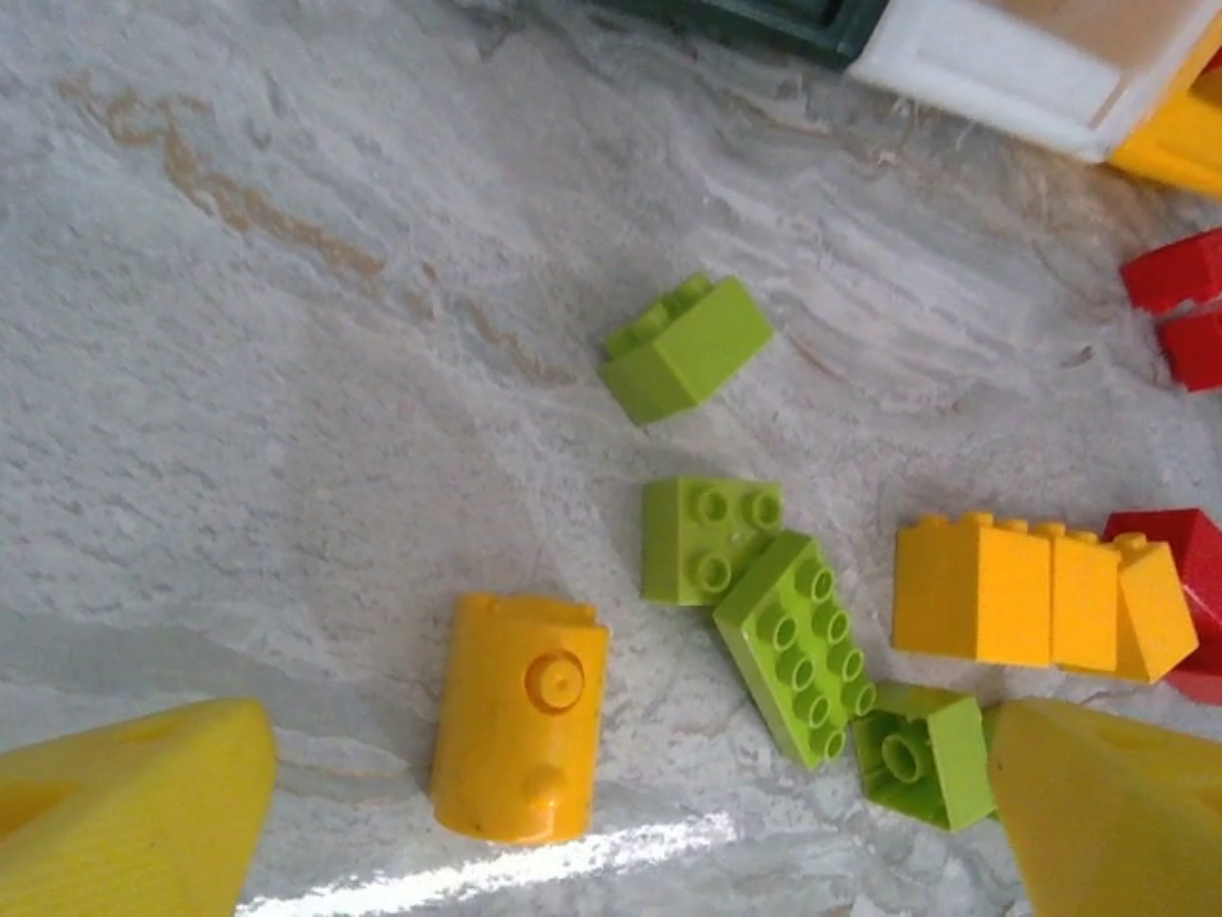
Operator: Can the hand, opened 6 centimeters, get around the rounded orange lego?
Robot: Yep
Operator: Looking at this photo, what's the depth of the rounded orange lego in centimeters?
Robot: 15.2
